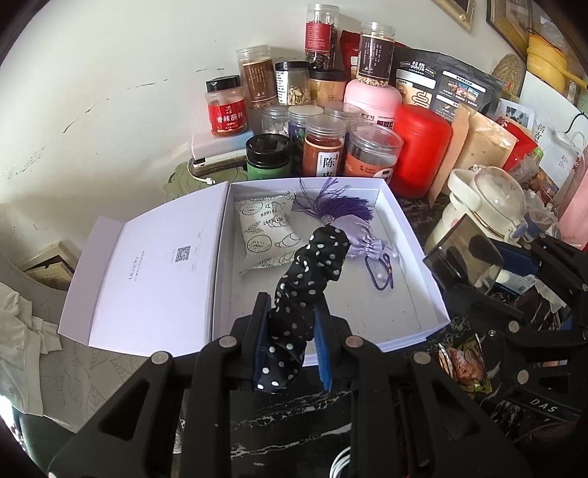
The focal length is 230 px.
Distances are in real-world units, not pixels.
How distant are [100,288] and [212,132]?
1.085 feet

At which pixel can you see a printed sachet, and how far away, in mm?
(266,231), 263 mm

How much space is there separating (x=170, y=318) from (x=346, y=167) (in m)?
0.321

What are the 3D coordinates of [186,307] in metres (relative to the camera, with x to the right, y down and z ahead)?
(-0.096, 0.066, 0.187)

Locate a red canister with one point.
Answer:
(423,147)

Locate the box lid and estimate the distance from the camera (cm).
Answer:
[147, 279], 22.4 cm

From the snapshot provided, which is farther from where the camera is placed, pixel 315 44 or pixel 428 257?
pixel 315 44

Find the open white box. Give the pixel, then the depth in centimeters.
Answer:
(367, 312), 23.9 centimeters

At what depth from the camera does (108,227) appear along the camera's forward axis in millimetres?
306

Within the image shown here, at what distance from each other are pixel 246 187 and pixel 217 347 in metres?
0.258

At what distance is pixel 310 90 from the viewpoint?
35.2 centimetres

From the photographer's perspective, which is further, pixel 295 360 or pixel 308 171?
pixel 308 171

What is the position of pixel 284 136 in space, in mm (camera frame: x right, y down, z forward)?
(-10, -165, 346)

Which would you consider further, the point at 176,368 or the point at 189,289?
the point at 189,289

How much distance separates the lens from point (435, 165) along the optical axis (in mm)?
316

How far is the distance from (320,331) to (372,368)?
0.029 meters

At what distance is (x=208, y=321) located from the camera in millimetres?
175

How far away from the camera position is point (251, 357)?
0.237 feet

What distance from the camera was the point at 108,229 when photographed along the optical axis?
11.95 inches

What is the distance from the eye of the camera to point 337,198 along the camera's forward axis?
0.332m

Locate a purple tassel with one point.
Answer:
(346, 213)

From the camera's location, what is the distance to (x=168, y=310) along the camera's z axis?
0.190 m
